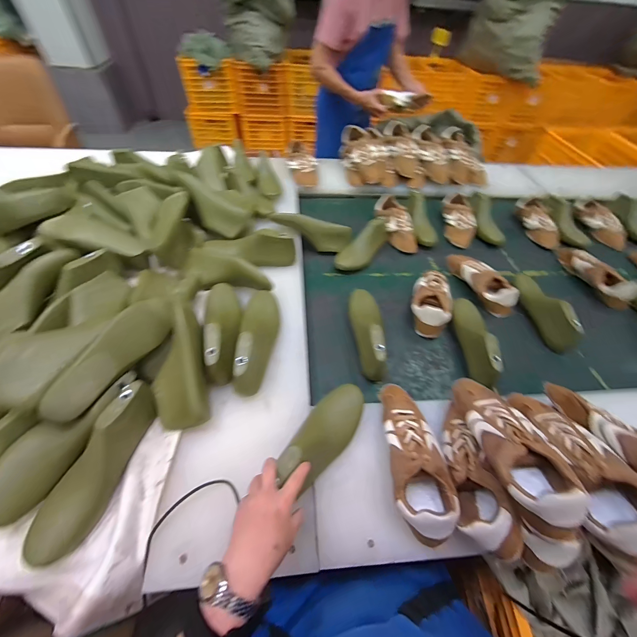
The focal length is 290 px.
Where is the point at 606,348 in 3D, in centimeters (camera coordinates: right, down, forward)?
(80.1, 8.4, 80.8)

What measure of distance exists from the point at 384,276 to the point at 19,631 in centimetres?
98.9

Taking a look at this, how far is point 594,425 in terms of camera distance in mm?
463

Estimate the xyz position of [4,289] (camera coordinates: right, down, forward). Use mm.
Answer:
(-634, -59, 586)

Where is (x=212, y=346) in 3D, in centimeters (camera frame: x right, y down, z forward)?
(-19.7, 5.3, 54.0)

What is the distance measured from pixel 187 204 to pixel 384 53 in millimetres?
1265

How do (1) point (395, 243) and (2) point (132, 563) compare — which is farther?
(1) point (395, 243)

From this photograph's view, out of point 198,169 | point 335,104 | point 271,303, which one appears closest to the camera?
point 271,303

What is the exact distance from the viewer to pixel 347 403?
529 mm

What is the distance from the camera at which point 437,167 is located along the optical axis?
45.73 inches

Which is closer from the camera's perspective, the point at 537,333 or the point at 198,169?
the point at 537,333

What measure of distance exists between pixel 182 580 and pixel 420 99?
1789 mm

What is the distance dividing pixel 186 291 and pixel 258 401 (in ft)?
0.991

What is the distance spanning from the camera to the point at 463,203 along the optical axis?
3.426 ft

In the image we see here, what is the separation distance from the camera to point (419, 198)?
1.008 meters

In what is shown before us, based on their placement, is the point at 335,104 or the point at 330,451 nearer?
the point at 330,451

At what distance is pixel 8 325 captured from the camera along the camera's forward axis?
1.901ft

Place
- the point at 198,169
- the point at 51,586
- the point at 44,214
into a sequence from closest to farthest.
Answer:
the point at 51,586, the point at 44,214, the point at 198,169

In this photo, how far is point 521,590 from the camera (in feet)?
1.624

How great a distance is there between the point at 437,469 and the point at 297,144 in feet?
3.999

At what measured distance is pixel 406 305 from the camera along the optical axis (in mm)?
797

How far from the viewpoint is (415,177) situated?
3.673 ft

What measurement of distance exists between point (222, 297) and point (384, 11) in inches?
53.55
